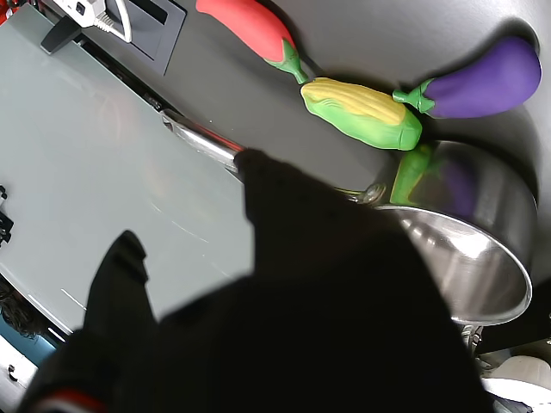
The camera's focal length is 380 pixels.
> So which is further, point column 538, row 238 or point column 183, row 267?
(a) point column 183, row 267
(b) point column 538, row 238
(a)
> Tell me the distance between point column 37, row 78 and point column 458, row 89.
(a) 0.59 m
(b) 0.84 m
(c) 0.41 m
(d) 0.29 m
(a)
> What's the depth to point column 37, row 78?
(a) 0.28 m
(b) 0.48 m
(b)
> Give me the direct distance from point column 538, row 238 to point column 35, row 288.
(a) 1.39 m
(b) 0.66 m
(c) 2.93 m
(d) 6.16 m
(b)
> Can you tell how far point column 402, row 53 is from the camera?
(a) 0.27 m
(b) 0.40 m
(a)
